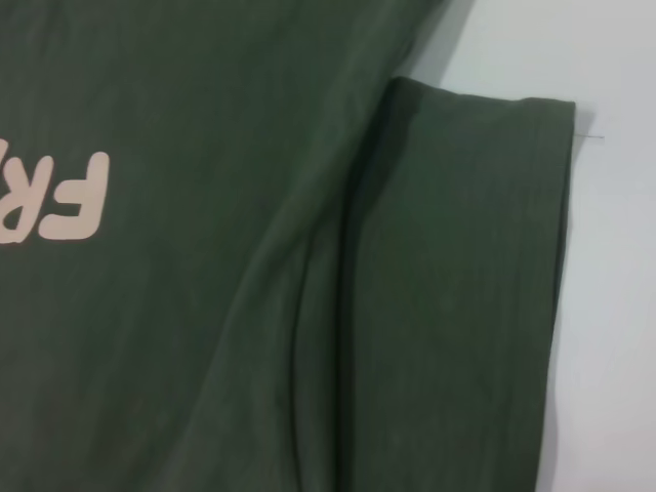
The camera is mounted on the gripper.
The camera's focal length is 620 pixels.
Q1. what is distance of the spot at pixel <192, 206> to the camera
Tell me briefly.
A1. From the viewpoint of this photo, the spot at pixel <192, 206> is 30.7 centimetres away.

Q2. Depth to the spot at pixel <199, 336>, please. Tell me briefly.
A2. The z-distance from the camera to the spot at pixel <199, 336> is 28.0 centimetres.

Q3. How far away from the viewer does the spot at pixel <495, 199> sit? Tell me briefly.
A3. From the viewpoint of this photo, the spot at pixel <495, 199> is 26.6 centimetres away.

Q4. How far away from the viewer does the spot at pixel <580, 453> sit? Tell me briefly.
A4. The distance from the camera to the spot at pixel <580, 453> is 22.7 centimetres.

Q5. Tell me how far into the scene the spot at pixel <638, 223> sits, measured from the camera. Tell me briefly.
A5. The spot at pixel <638, 223> sits 25.1 centimetres from the camera.

